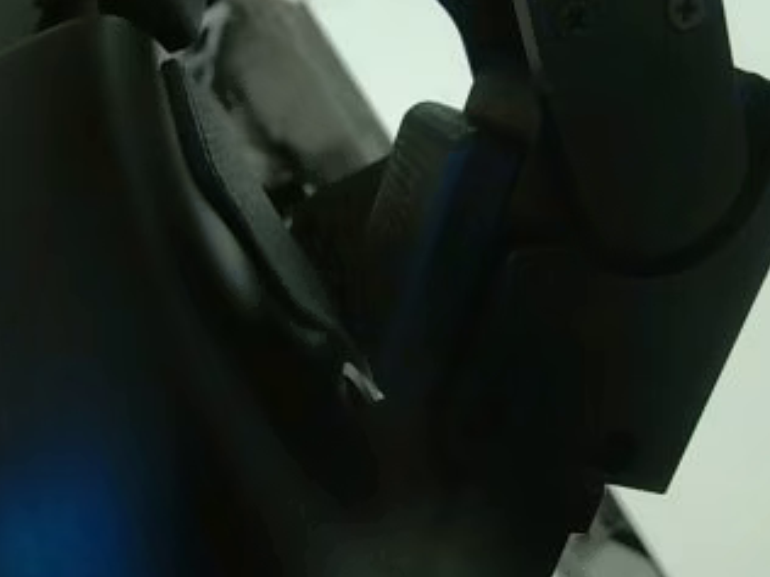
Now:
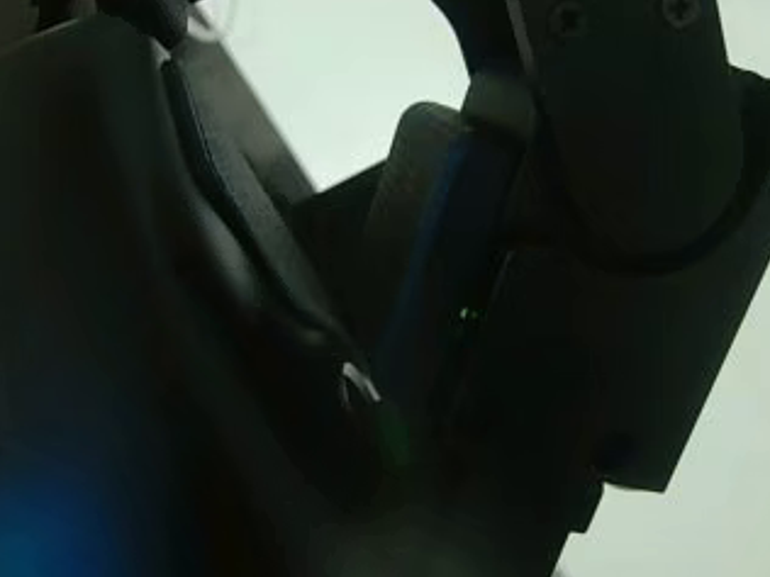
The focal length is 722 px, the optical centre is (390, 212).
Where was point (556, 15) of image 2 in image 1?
on the gripper
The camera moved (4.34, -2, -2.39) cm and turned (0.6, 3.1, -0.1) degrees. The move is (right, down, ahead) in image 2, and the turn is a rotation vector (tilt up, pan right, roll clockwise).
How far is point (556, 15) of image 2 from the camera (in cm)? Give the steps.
Match in image 1: it moves with the camera, so can't triangulate
Estimated depth ≈ 5.0 cm
